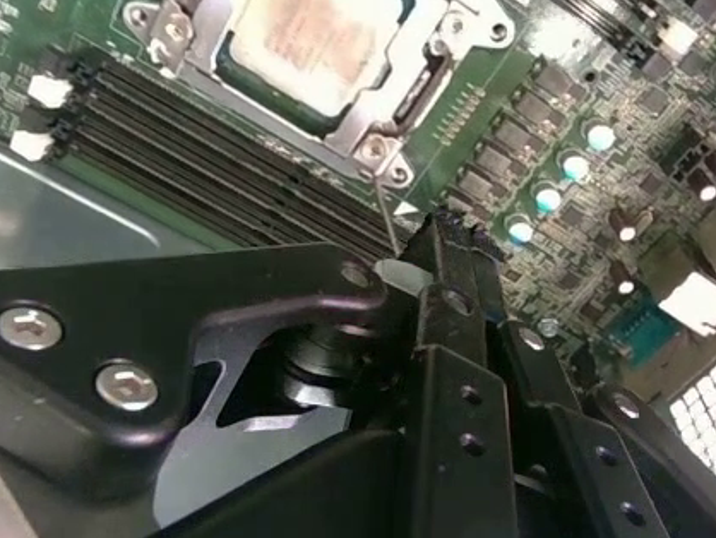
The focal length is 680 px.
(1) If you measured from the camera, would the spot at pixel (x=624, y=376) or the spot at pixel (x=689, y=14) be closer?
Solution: The spot at pixel (x=689, y=14).
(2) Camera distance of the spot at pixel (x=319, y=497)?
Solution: 2.9 in.
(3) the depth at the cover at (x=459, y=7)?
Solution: 7.8 in.
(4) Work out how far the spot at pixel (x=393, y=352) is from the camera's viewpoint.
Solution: 4.4 in.
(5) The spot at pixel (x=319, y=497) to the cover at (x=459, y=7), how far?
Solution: 6.4 in.
